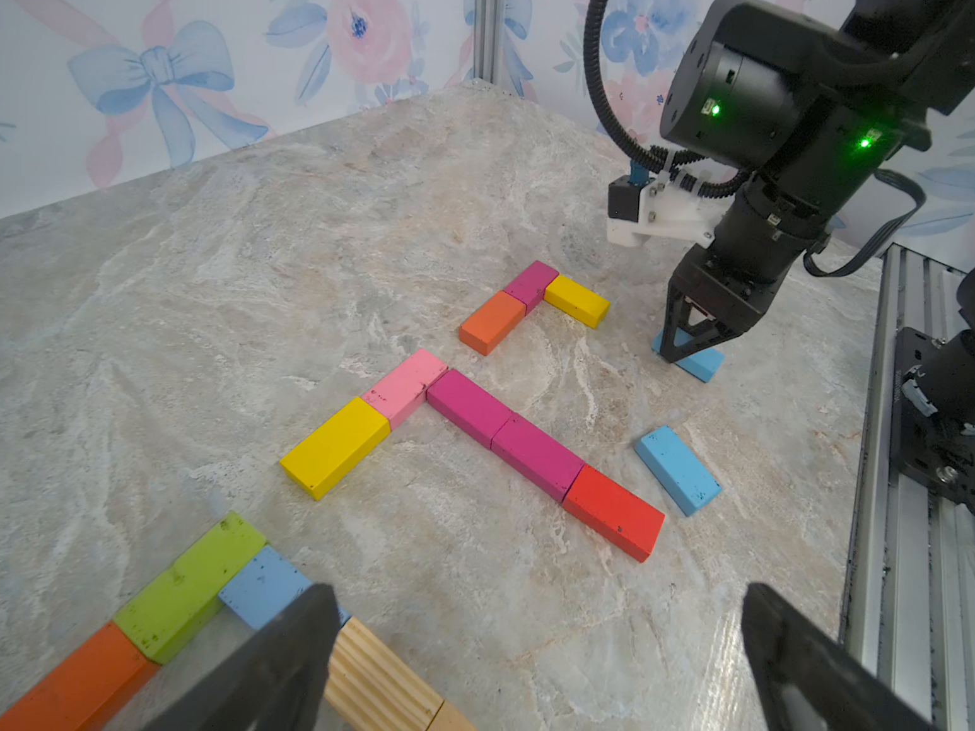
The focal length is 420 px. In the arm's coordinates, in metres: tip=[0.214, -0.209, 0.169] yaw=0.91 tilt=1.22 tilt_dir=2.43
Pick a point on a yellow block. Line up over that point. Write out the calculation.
Yellow block: at (354, 432)
Spot straight below the gripper: (500, 697)
Gap right in the picture ≈ -0.103 m
Gap up in the picture ≈ 0.128 m
Picture right, in the arm's axes = (cos(yaw), sin(yaw)) = (cos(0.91), sin(0.91)) = (0.614, 0.790)
Picture up, in the arm's axes = (-sin(yaw), cos(yaw)) = (-0.790, 0.614)
Move = gap right × picture right + gap up × picture up = -0.103 × (0.614, 0.790) + 0.128 × (-0.790, 0.614) = (-0.164, -0.003) m
Target = tip + move = (0.214, -0.209) + (-0.164, -0.003) = (0.050, -0.212) m
Distance to move = √((-0.164)² + (-0.003)²) = 0.164 m
Lined up to begin with (within 0.02 m)? 0.164 ≥ 0.02, so no
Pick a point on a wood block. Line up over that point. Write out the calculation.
Wood block: at (169, 611)
Spot straight below the gripper: (500, 697)
Gap right in the picture ≈ -0.163 m
Gap up in the picture ≈ 0.028 m
Picture right, in the arm's axes = (cos(yaw), sin(yaw)) = (cos(0.91), sin(0.91)) = (0.614, 0.790)
Picture up, in the arm's axes = (-sin(yaw), cos(yaw)) = (-0.790, 0.614)
Move = gap right × picture right + gap up × picture up = -0.163 × (0.614, 0.790) + 0.028 × (-0.790, 0.614) = (-0.122, -0.112) m
Target = tip + move = (0.214, -0.209) + (-0.122, -0.112) = (0.092, -0.321) m
Distance to move = √((-0.122)² + (-0.112)²) = 0.166 m
Lined up to begin with (within 0.02 m)? 0.166 ≥ 0.02, so no
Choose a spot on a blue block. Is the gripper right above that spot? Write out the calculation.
Blue block: at (665, 453)
Spot straight below the gripper: (500, 697)
Gap right in the picture ≈ 0.110 m
Gap up in the picture ≈ 0.131 m
Picture right, in the arm's axes = (cos(yaw), sin(yaw)) = (cos(0.91), sin(0.91)) = (0.614, 0.790)
Picture up, in the arm's axes = (-sin(yaw), cos(yaw)) = (-0.790, 0.614)
Move = gap right × picture right + gap up × picture up = 0.110 × (0.614, 0.790) + 0.131 × (-0.790, 0.614) = (-0.036, 0.167) m
Target = tip + move = (0.214, -0.209) + (-0.036, 0.167) = (0.178, -0.042) m
Distance to move = √((-0.036)² + 0.167²) = 0.171 m
Lined up (within 0.02 m)? 0.171 ≥ 0.02, so no
